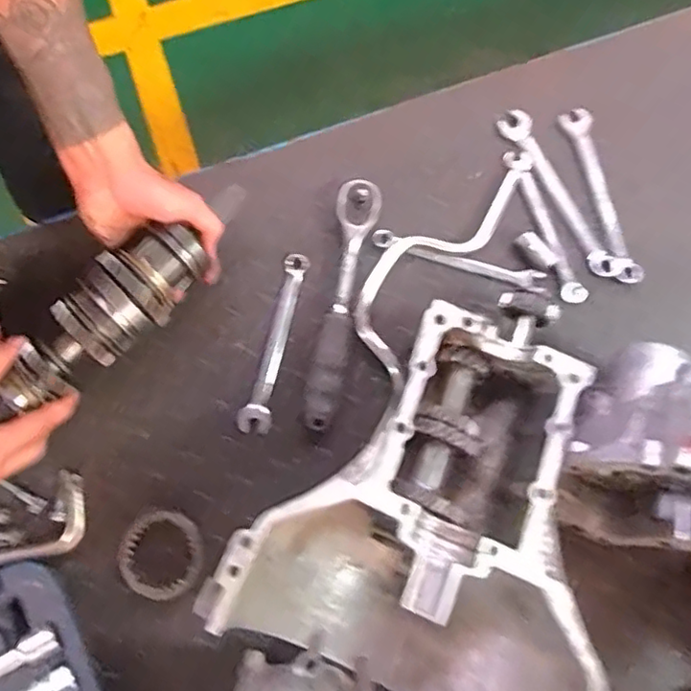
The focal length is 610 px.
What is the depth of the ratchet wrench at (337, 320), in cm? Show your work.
Edge pixels: (364, 179), (311, 434)
Physical size parallel to the image plane ≈ 25.3 cm
Size in pixels = √((364 - 311)² + (434 - 179)²) = 260 px
Distance = focal length · physical size / size in pixels = 610 · 25.3 / 260 = 59.4 cm
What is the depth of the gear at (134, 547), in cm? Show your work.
Edge pixels: (160, 508), (160, 604)
Physical size parallel to the image plane ≈ 8.4 cm
Size in pixels = 604 - 508 = 96 px
Distance = focal length · physical size / size in pixels = 610 · 8.4 / 96 = 53.4 cm
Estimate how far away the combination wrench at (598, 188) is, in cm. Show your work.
Edge pixels: (564, 113), (620, 283)
Physical size parallel to the image plane ≈ 18.4 cm
Size in pixels = √((620 - 564)² + (283 - 113)²) = 179 px
Distance = focal length · physical size / size in pixels = 610 · 18.4 / 179 = 62.7 cm
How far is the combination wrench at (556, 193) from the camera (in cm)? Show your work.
Edge pixels: (504, 113), (618, 276)
Physical size parallel to the image plane ≈ 20.3 cm
Size in pixels = √((618 - 504)² + (276 - 113)²) = 199 px
Distance = focal length · physical size / size in pixels = 610 · 20.3 / 199 = 62.2 cm
